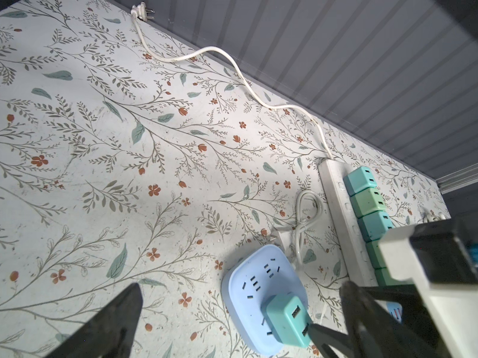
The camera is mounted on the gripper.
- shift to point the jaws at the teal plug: 4.6cm to the right; 11.5cm down
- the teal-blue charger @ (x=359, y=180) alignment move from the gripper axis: 22.9cm to the right; 8.8cm down
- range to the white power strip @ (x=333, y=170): 41.7cm
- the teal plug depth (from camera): 20.1cm
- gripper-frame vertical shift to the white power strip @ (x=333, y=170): 8.5cm down
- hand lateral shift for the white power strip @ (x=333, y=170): 19.6cm to the right
